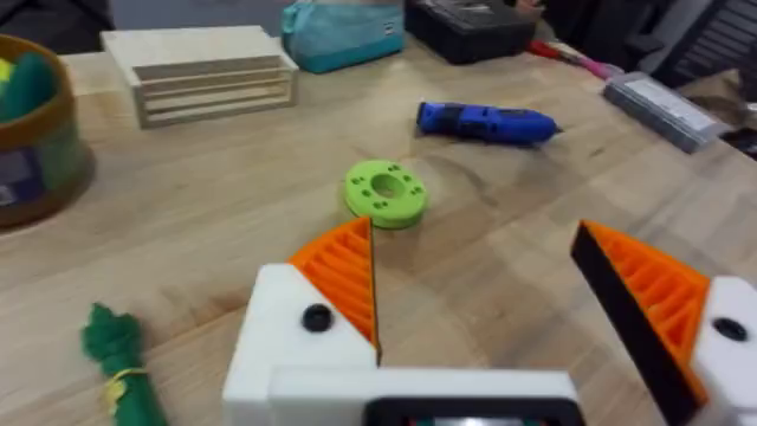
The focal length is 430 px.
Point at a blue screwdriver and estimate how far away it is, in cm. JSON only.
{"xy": [522, 128], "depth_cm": 58.4}
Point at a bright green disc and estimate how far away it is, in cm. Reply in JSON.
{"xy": [385, 193], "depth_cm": 46.9}
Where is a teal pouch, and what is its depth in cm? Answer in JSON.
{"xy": [337, 34], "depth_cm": 61.1}
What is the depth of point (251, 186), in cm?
43.4
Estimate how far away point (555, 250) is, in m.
0.48
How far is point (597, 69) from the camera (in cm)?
88.9
